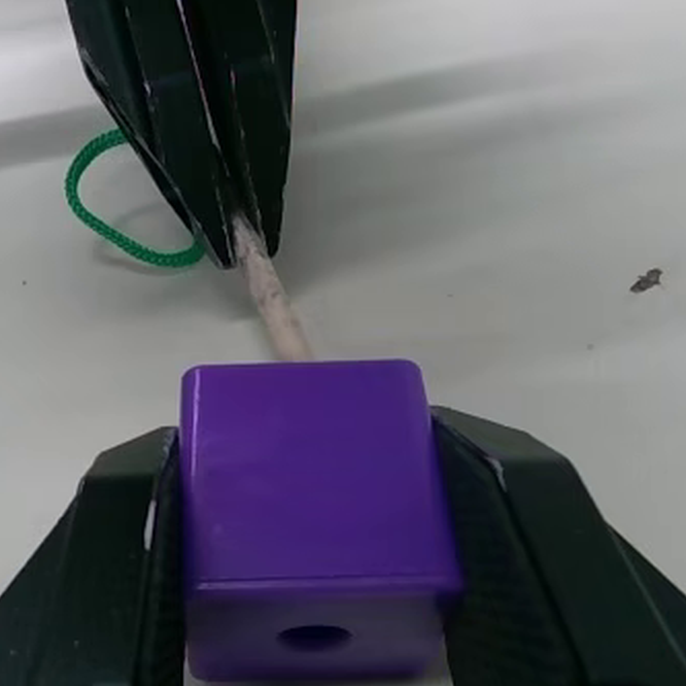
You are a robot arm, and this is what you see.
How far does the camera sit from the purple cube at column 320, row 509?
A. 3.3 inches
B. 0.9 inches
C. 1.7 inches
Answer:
A
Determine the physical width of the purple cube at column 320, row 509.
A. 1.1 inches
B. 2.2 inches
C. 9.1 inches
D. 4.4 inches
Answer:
A
